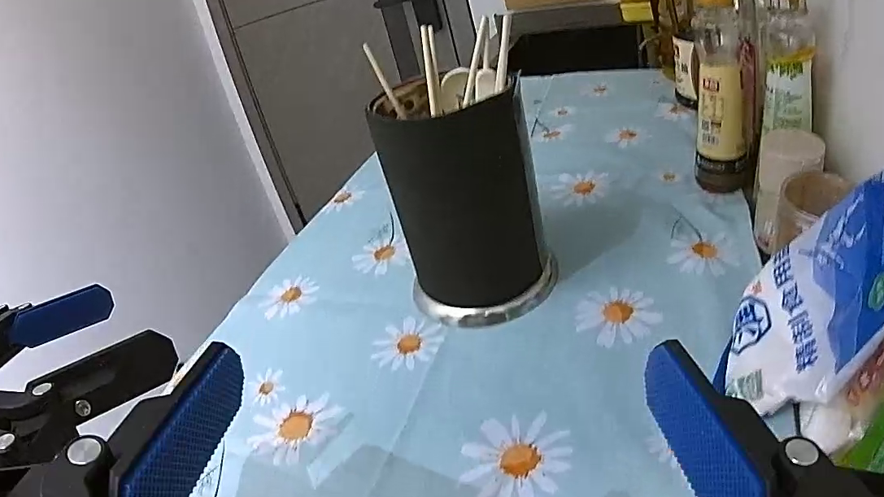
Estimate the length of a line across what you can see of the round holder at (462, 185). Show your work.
Physical span ≈ 9.8 cm
Edge pixels: (398, 216), (534, 182)
Span in pixels = √((534 − 398)² + (216 − 182)²) = 140 px
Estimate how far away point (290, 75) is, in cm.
162.4
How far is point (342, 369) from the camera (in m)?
0.354
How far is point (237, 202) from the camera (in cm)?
178.7
